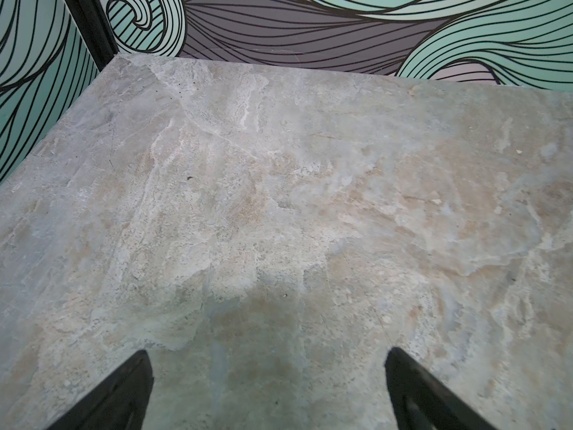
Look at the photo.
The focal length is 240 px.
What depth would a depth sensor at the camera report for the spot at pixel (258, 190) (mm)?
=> 220 millimetres
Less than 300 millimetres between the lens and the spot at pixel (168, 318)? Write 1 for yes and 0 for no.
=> 1
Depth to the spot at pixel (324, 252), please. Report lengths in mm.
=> 192 millimetres
